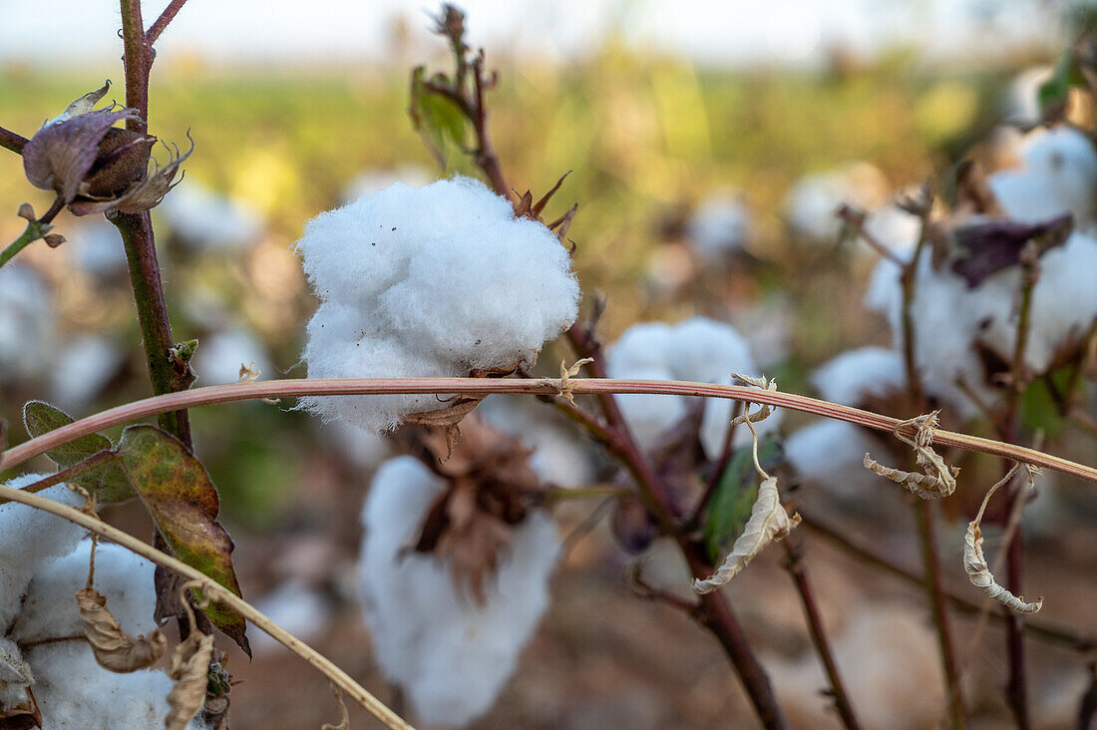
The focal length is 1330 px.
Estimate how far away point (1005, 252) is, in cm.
51.1
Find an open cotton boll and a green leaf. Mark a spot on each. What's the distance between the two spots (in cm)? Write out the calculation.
Open cotton boll: pixel (429, 292), depth ~ 35.1 cm
Green leaf: pixel (184, 514), depth ~ 34.8 cm
Difference in the image plane ~ 8.6 cm
Depth difference = 35.1 - 34.8 = 0.3 cm
Total distance = sqrt(difference in the image plane**2 + depth difference**2) = sqrt(8.6**2 + 0.3**2) = 8.6 cm
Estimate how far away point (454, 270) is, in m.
0.35
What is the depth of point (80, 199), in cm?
33.1
